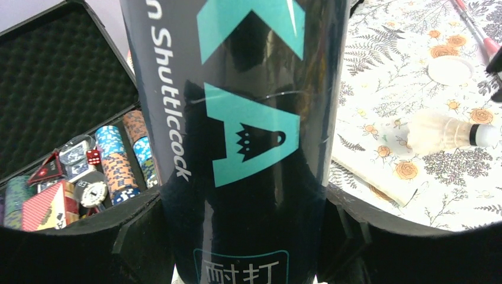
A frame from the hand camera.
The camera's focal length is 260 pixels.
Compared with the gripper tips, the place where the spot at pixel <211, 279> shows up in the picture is lower.
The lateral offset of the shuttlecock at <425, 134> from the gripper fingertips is 23.6 cm right.
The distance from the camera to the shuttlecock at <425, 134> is 34.0 cm.
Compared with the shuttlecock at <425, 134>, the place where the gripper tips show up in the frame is lower.
